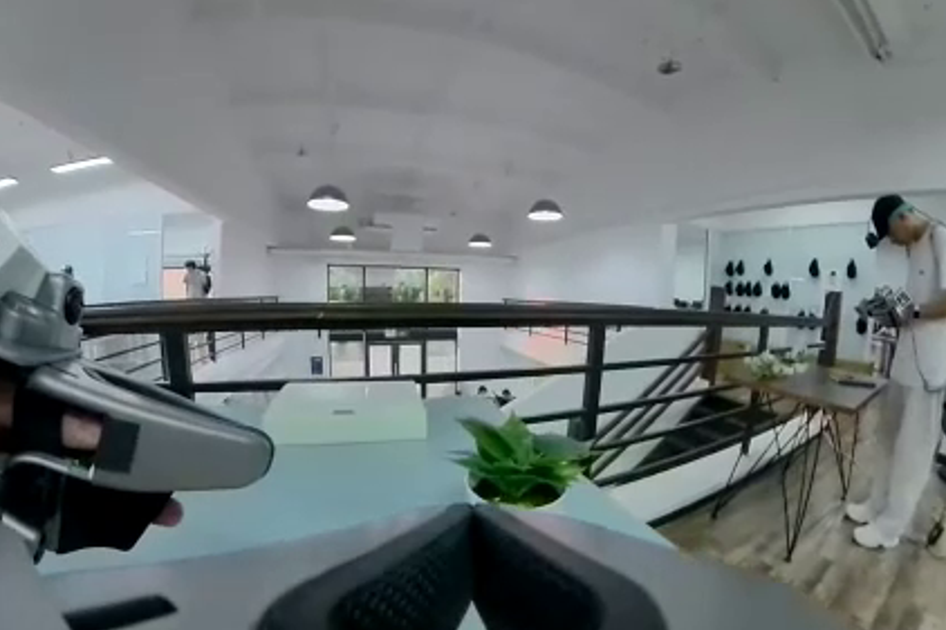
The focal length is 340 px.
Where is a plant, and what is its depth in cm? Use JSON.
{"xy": [523, 462], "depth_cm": 33.9}
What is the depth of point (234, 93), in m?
2.94
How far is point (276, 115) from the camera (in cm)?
354.4
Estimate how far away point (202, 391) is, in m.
0.82
